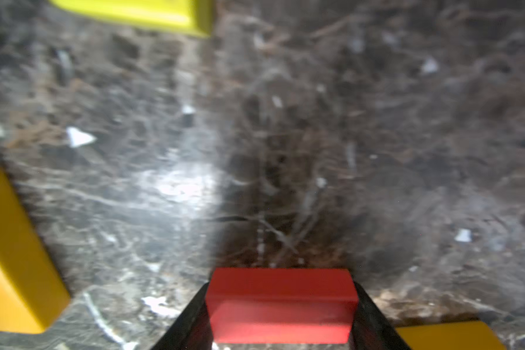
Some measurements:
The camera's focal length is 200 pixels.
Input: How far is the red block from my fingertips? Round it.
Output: About 2 cm.
